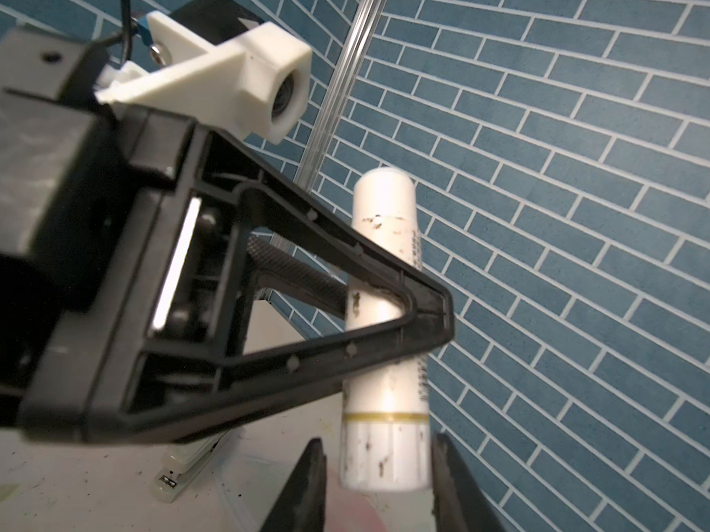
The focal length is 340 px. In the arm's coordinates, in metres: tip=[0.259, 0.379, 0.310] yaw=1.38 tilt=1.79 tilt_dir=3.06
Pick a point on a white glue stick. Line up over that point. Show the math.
White glue stick: at (387, 401)
Where the gripper would land: (369, 453)
Error right in the picture ≈ -0.004 m
Error up in the picture ≈ -0.003 m
Picture right, in the arm's axes = (cos(yaw), sin(yaw)) = (cos(1.38), sin(1.38)) = (0.190, 0.982)
Picture up, in the arm's axes = (-sin(yaw), cos(yaw)) = (-0.982, 0.190)
Move = error right × picture right + error up × picture up = -0.004 × (0.190, 0.982) + (-0.003) × (-0.982, 0.190) = (0.002, -0.004) m
Target = tip + move = (0.259, 0.379) + (0.002, -0.004) = (0.261, 0.375) m
Distance to move = √(0.002² + (-0.004)²) = 0.004 m
Lined up already (within 0.02 m)? 0.004 < 0.02, so yes
